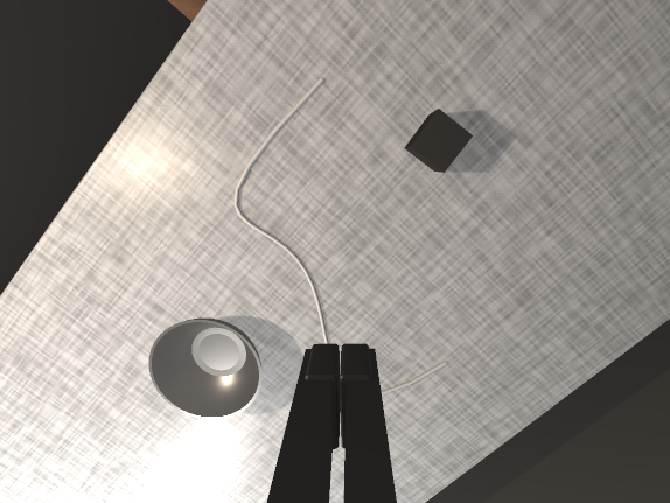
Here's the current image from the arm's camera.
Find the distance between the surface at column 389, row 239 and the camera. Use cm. 34.5 cm
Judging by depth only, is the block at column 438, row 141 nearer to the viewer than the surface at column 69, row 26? Yes
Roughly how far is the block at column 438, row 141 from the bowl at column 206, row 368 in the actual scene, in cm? 35.1 cm
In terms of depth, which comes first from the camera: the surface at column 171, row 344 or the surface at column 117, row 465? The surface at column 171, row 344
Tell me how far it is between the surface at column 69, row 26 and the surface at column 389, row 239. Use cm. 57.7 cm
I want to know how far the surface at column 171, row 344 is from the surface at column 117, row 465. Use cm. 21.9 cm
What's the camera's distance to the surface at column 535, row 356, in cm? 37.0 cm
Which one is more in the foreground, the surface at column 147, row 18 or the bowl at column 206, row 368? The bowl at column 206, row 368
